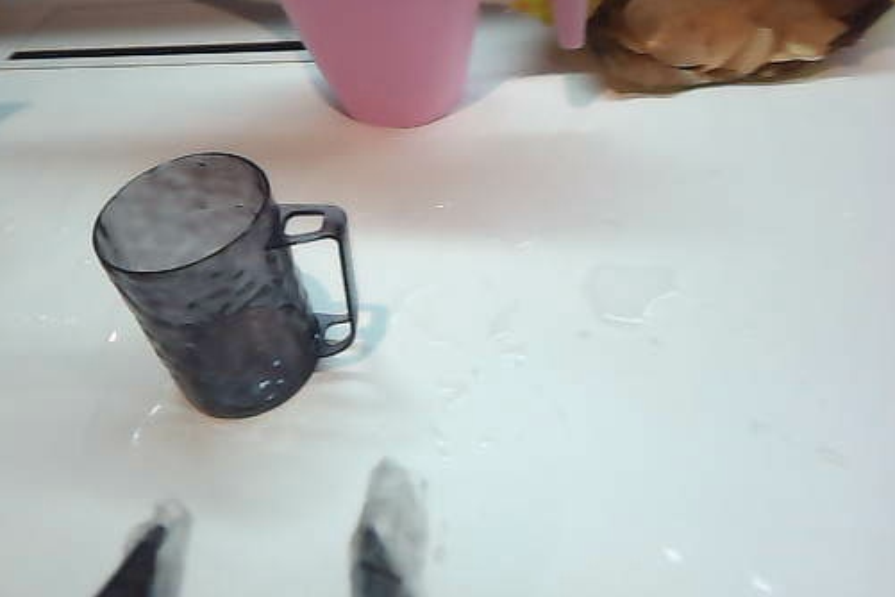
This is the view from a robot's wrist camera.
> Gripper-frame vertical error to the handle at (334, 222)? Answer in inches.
down by 3.7 inches
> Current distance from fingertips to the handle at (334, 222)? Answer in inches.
9.6 inches
